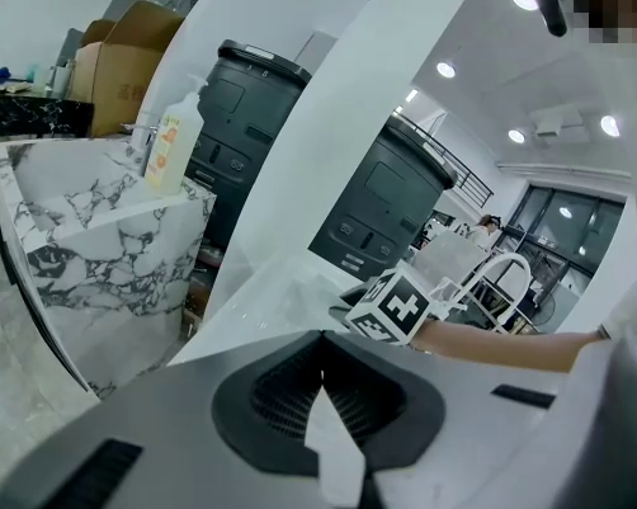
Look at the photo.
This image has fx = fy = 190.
[INFO] camera depth of the surface at (424,253): 1.499 m
[INFO] the surface at (218,329) depth estimate: 0.216 m
[INFO] camera depth of the surface at (463,271): 1.158 m
[INFO] the surface at (272,203) camera range: 0.483 m
[INFO] the surface at (466,173) compared to the surface at (204,331), nearer: the surface at (204,331)
[INFO] the surface at (333,397) range from camera: 0.097 m
[INFO] distance between the surface at (466,173) and the surface at (424,253): 6.284 m
